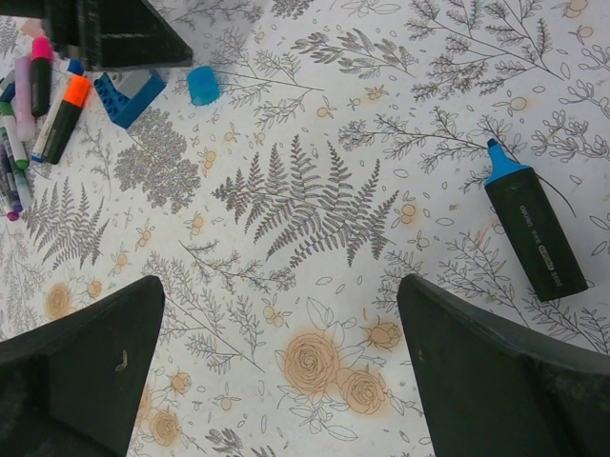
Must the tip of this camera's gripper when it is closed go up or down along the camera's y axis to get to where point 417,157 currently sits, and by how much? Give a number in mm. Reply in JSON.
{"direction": "up", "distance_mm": 68}

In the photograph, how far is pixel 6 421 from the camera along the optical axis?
2.47 inches

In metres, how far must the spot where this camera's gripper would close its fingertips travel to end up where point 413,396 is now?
0.154

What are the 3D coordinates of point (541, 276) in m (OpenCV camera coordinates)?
(0.129, 0.026, 0.230)

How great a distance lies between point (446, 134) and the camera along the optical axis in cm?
28.0

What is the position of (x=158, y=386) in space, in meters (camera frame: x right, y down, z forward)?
(-0.123, 0.132, 0.337)

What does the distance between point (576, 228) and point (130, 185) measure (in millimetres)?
367

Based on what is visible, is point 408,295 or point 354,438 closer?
point 408,295

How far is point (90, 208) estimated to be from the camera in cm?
42.1

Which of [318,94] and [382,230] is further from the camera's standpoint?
[318,94]

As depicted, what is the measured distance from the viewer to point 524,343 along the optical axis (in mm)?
85

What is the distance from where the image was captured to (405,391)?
25.7 centimetres

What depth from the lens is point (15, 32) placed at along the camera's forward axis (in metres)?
0.574

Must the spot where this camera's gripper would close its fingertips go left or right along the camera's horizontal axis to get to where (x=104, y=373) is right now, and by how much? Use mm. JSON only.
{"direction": "left", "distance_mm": 40}

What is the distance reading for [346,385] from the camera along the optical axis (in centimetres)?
27.3

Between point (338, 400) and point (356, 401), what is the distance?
0.012 metres

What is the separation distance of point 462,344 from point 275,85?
299 millimetres

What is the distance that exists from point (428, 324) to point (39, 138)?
1.663ft

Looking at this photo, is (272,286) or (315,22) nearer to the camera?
(272,286)

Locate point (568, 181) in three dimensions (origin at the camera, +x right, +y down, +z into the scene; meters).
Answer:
(0.152, -0.027, 0.245)

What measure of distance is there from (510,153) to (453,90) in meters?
0.059

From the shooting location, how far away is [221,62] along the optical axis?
38.3 centimetres

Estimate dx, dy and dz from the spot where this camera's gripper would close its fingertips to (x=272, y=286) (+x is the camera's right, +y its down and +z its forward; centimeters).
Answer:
(-1.6, 2.4, 16.3)

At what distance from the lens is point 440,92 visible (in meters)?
0.288

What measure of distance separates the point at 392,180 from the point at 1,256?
0.469 m

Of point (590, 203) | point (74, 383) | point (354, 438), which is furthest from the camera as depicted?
point (354, 438)

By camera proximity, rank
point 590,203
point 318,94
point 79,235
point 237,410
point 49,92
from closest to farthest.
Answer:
point 590,203 < point 237,410 < point 318,94 < point 79,235 < point 49,92
